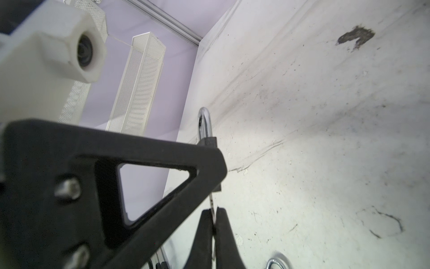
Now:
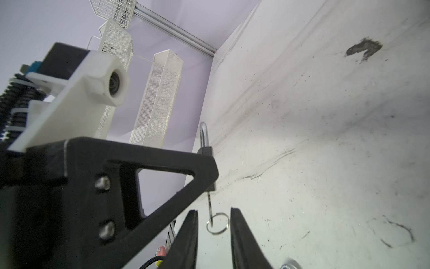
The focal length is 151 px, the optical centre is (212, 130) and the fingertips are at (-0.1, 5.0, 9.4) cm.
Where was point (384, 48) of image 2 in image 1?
[376, 36]
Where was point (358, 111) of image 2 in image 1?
[349, 101]
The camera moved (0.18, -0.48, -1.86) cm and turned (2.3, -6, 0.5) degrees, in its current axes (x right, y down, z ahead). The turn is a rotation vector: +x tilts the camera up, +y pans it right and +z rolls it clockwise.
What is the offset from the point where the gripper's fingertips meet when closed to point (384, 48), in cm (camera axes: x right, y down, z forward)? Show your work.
Match in image 1: (376, 36)
Lens distortion: small
Corrected for the turn = (376, 36) rotated by (-2.3, 6, -0.5) degrees = (409, 31)
Disparity in x = 409 - 384 = 25 px
Pixels from centre = 409 - 212 = 197 px
Depth = (focal length * move right - pixels from centre * move ahead) / disparity = (151 * 0.18 - 197 * (-1.86)) / 25 = (27.18 - (-366.42)) / 25 = 393.6 / 25 = 15.7 cm
Right of the camera ~ 17.9 cm
Down from the camera ~ -7.9 cm
Offset = (right, down, depth) - fingertips = (17.9, -7.9, 15.7) - (-0.1, 5.0, 9.4) = (18.0, -12.9, 6.3) cm
Is that point where the fingertips would close? no
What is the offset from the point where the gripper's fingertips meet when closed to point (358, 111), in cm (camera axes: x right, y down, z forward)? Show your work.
Match in image 1: (349, 101)
Lens distortion: small
Corrected for the turn = (349, 101) rotated by (-2.3, 6, -0.5) degrees = (379, 103)
Disparity in x = 379 - 358 = 21 px
Pixels from centre = 379 - 212 = 167 px
Depth = (focal length * move right - pixels from centre * move ahead) / disparity = (151 * 0.18 - 167 * (-1.86)) / 21 = (27.18 - (-310.62)) / 21 = 337.8 / 21 = 16.1 cm
Right of the camera = (x - centre x) * depth / focal length = (358 - 212) * 16.1 / 151 = 15.6 cm
Down from the camera = (y - centre y) * depth / focal length = (111 - 130) * 16.1 / 151 = -2.0 cm
Offset = (right, down, depth) - fingertips = (15.6, -2.0, 16.1) - (-0.1, 5.0, 9.4) = (15.7, -7.0, 6.7) cm
Is that point where the fingertips would close? no
